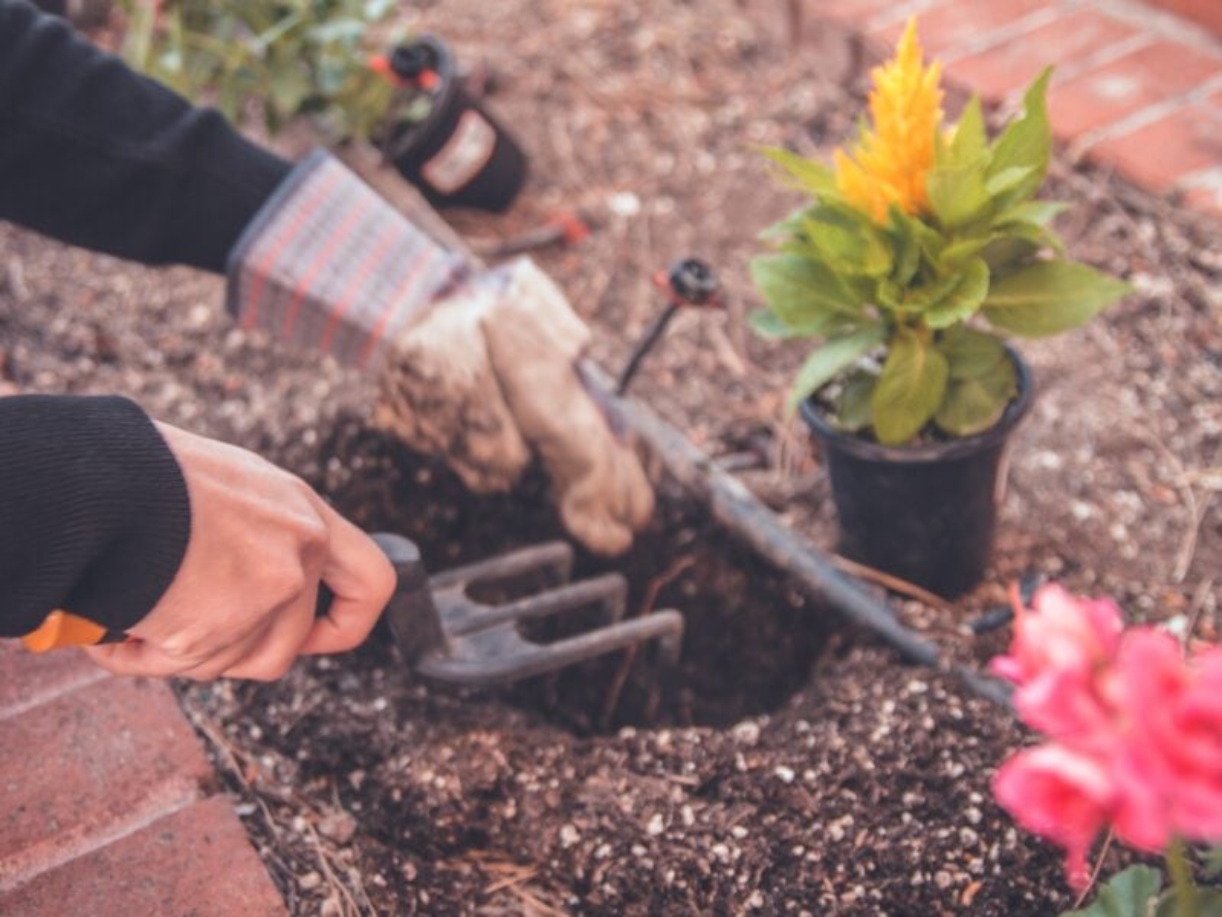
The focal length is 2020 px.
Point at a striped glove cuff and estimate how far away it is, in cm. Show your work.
Position in the image: (335, 263)
Opposite edges: (234, 248), (451, 285)
Apparent size = √((451 − 234)² + (285 − 248)²) = 220 px
Actual size ≈ 10.6 cm
Depth = focal length × actual size / apparent size = 2020 × 10.6 / 220 = 97.3 cm
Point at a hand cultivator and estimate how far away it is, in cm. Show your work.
Position in the image: (468, 621)
Opposite edges: (23, 639), (678, 616)
Apparent size = √((678 − 23)² + (639 − 616)²) = 655 px
Actual size ≈ 29.2 cm
Depth = focal length × actual size / apparent size = 2020 × 29.2 / 655 = 90.1 cm
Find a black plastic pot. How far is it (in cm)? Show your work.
Position in the image: (921, 499)
Opposite edges: (842, 520), (1004, 474)
Apparent size = √((1004 − 842)² + (520 − 474)²) = 168 px
Actual size ≈ 7.9 cm
Depth = focal length × actual size / apparent size = 2020 × 7.9 / 168 = 95.0 cm
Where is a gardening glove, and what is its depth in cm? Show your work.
Position in the image: (440, 344)
Opposite edges: (266, 207), (651, 509)
Apparent size = √((651 − 266)² + (509 − 207)²) = 489 px
Actual size ≈ 23.7 cm
Depth = focal length × actual size / apparent size = 2020 × 23.7 / 489 = 97.9 cm
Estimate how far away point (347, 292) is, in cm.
97.1
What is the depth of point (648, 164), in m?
1.315
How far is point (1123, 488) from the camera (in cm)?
105.2
